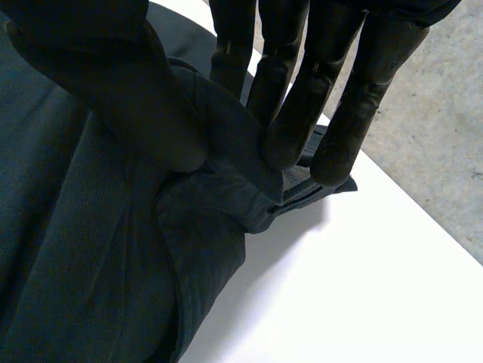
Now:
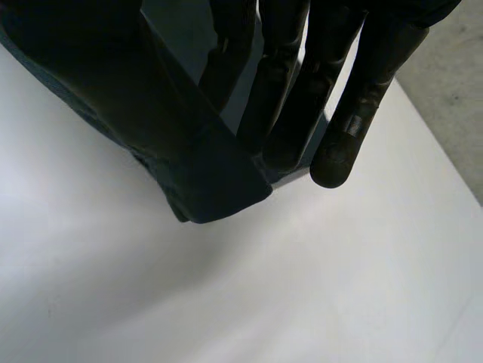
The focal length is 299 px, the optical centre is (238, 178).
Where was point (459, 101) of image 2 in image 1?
[383, 115]
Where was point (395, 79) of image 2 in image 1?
hidden
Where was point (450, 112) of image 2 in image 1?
[377, 127]
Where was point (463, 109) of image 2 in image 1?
[388, 122]
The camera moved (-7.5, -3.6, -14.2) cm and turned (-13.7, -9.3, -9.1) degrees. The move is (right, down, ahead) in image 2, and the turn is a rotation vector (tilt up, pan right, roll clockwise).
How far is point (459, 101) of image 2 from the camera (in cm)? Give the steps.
Match in image 1: (383, 115)
Lens distortion: small
With the camera's turn undone = (383, 115) rotated by (13.7, 9.3, 9.1) degrees = (480, 57)
Disparity in y = 57 - 101 = -44 px
Pixels from centre = 57 - 178 = -121 px
Depth = (focal length * move down - pixels from centre * move ahead) / disparity = (299 * (-3.6) - (-121) * (-14.2)) / (-44) = (-1076.4 - 1718.2) / (-44) = -2794.6 / (-44) = 63.5 cm
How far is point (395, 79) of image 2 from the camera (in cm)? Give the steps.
Match in image 1: hidden, so can't triangulate
Depth by eye ≈ 72.5 cm
